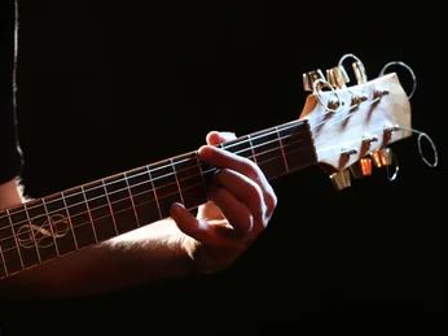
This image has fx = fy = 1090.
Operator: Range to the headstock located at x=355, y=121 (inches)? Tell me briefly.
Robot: Measured from the camera, the headstock located at x=355, y=121 is 48.4 inches away.
